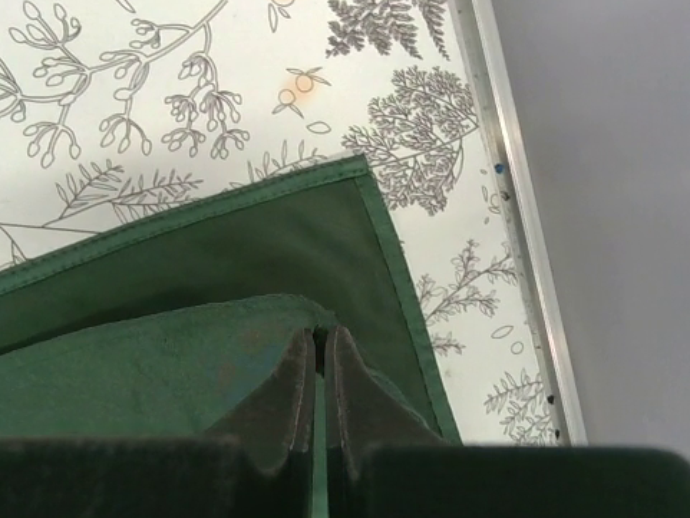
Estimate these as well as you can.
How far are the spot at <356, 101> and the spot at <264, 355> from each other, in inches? 4.2 in
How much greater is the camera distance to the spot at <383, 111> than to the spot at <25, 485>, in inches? 7.8 in
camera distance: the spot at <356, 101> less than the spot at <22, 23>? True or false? false
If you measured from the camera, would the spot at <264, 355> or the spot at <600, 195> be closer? the spot at <264, 355>
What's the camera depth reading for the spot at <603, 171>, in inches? 9.9 in
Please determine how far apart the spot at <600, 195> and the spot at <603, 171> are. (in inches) 0.5 in
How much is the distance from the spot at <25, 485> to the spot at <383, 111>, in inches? 8.4 in
